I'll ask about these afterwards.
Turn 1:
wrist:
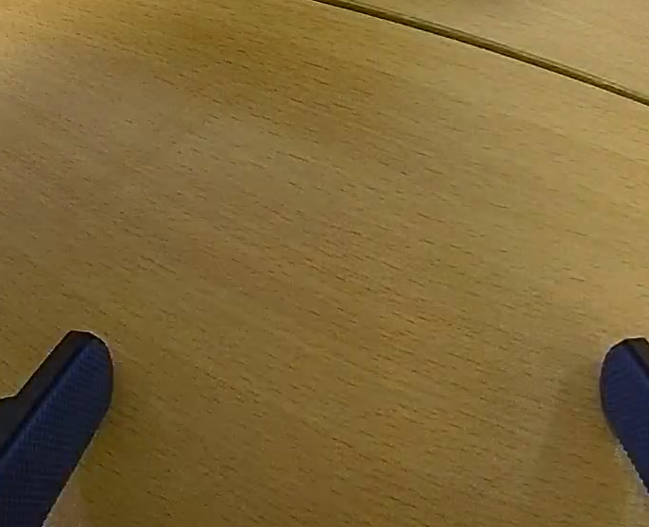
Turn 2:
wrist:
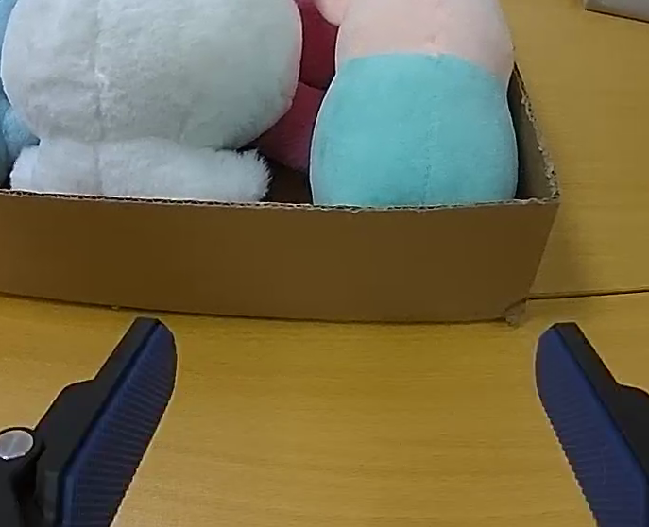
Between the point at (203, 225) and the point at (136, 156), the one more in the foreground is the point at (203, 225).
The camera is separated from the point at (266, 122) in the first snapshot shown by 155 mm.
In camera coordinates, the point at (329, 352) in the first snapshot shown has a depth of 126 mm.
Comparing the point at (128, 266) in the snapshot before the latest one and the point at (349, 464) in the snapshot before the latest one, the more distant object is the point at (128, 266) in the snapshot before the latest one.
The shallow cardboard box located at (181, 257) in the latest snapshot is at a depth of 232 mm.
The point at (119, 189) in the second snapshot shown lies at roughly 250 mm from the camera.
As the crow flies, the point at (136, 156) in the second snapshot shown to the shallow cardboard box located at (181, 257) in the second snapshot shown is 57 mm.
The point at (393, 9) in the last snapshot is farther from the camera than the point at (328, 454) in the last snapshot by 38 mm.
